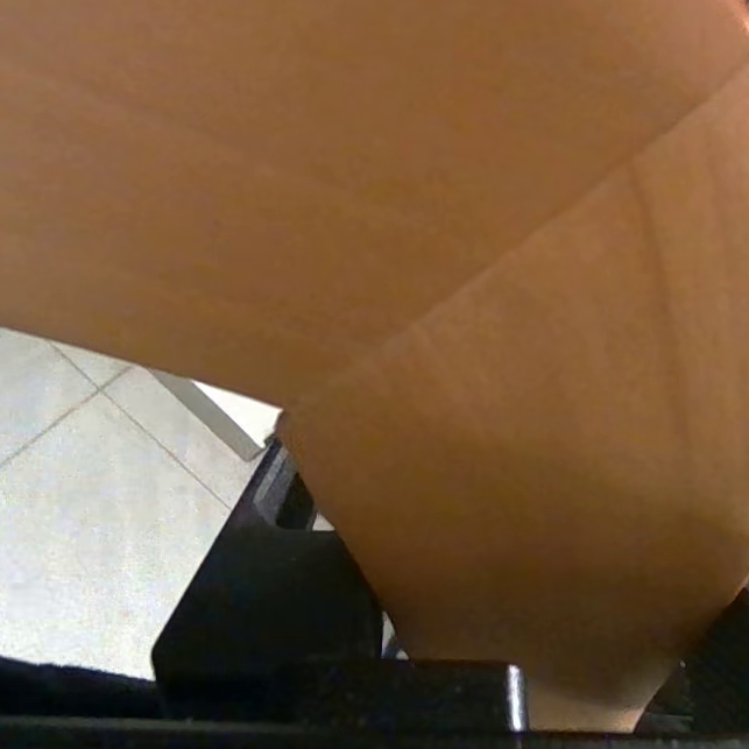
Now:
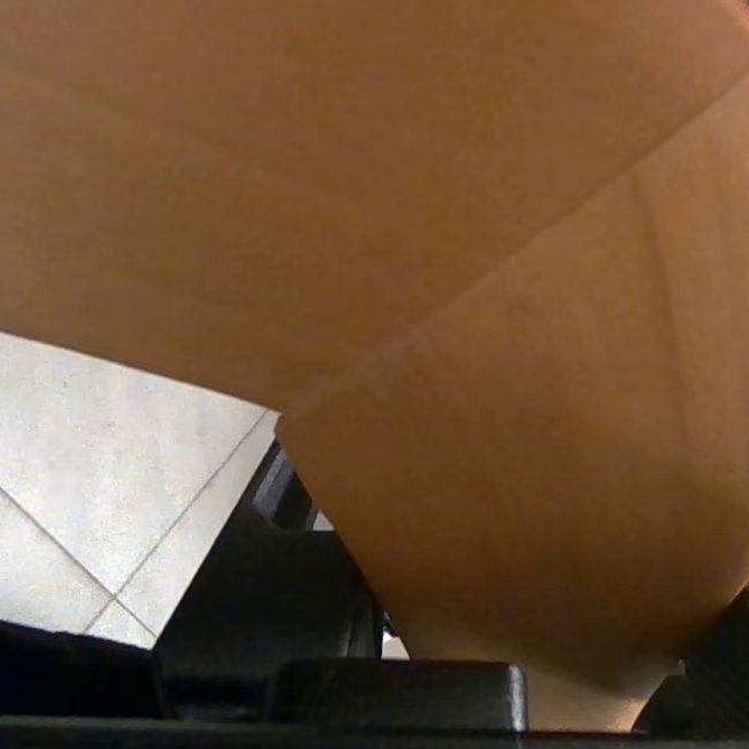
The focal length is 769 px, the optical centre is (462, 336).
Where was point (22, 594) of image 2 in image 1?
out of view
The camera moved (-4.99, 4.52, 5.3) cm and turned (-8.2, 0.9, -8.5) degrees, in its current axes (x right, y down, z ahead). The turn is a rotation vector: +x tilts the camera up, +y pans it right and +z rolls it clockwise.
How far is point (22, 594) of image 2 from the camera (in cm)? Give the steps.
Match in image 1: out of view, so can't triangulate
Depth ≈ 121.8 cm
